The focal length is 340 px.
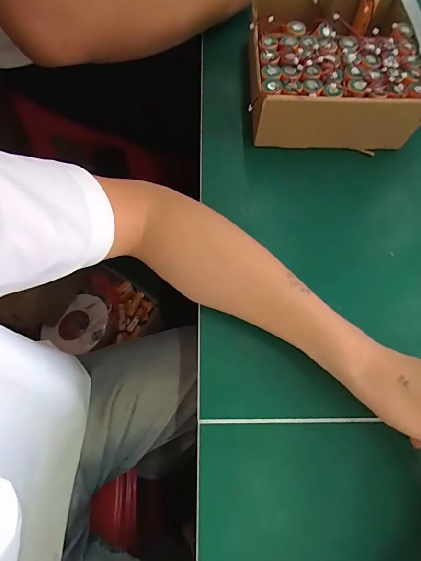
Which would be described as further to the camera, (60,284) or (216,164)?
(60,284)

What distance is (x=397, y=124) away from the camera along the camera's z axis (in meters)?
0.364

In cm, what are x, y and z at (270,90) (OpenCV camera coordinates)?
(6.1, -19.1, 33.2)

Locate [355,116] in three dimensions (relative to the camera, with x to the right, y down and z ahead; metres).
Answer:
(0.155, -0.176, 0.354)

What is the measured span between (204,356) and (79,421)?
0.626 ft

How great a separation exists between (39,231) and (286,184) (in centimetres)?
27.4

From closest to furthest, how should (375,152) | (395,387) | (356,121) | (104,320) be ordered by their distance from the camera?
(395,387), (356,121), (375,152), (104,320)

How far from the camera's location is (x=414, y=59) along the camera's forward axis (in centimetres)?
35.4

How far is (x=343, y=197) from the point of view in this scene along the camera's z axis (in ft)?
1.273

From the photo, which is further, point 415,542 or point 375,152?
point 375,152

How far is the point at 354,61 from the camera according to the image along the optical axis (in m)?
0.351

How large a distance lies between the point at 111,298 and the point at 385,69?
30.73 inches

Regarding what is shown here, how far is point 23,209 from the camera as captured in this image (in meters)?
0.224

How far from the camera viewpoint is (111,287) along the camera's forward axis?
920 millimetres

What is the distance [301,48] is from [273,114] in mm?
80

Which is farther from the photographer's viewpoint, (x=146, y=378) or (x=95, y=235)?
(x=146, y=378)

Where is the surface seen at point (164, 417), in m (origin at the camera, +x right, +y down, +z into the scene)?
(-0.063, 0.189, 0.481)

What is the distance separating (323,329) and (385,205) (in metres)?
0.192

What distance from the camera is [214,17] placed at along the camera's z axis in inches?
17.38

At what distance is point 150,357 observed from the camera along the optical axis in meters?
0.483

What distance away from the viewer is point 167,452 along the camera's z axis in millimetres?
696

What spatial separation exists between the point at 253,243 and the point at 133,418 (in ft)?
1.022

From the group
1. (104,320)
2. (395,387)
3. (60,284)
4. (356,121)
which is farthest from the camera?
(60,284)
